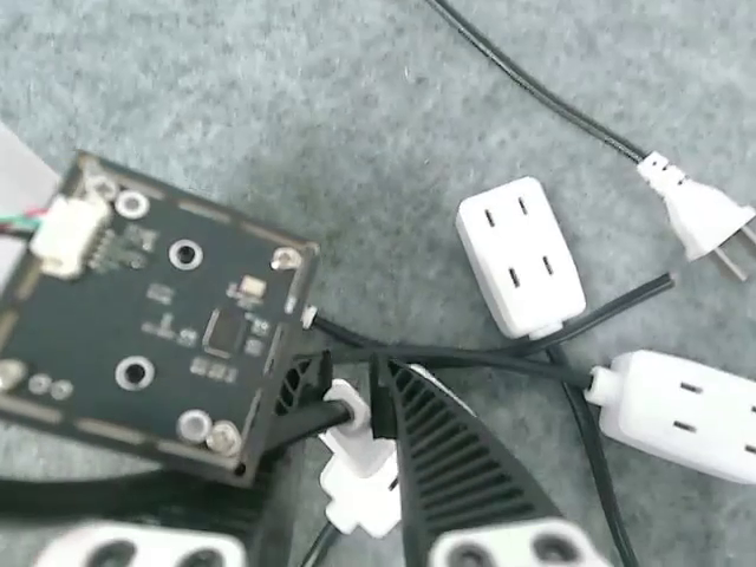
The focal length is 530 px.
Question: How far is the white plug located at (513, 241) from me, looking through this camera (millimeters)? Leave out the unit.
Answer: 181

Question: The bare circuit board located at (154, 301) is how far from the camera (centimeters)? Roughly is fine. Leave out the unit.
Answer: 8

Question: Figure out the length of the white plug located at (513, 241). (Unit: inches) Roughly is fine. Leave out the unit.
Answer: 2

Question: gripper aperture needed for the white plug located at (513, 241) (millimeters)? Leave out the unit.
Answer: 32

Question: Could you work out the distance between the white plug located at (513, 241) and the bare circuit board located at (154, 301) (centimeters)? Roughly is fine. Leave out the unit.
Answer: 13

